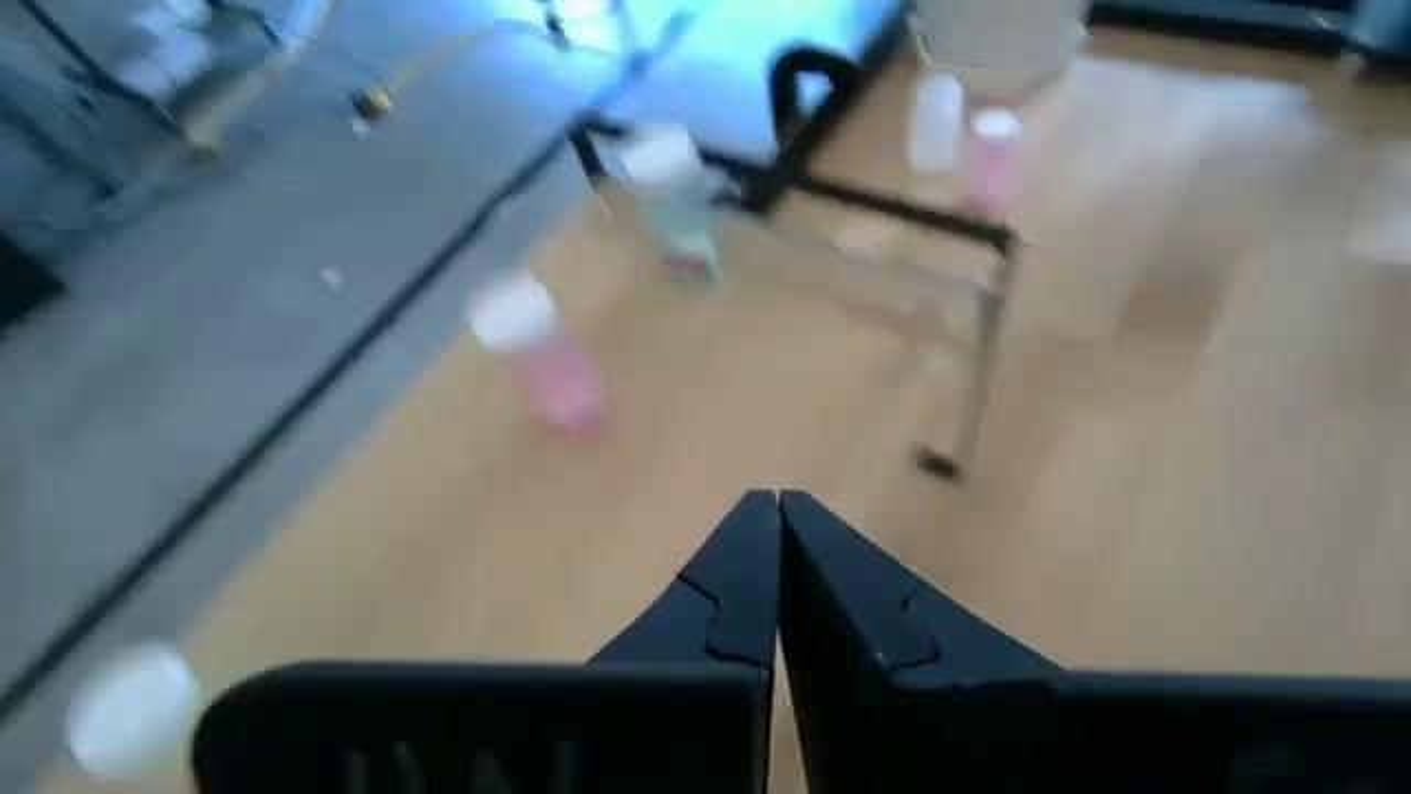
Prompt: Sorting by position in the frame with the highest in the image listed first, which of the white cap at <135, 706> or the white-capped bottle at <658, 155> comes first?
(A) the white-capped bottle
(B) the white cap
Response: A

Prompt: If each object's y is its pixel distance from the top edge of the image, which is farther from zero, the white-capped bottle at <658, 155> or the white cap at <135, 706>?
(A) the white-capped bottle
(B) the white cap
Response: B

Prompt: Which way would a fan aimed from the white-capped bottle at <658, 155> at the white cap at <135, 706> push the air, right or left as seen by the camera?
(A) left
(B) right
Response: A

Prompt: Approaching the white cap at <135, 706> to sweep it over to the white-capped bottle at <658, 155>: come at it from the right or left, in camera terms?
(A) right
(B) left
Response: B

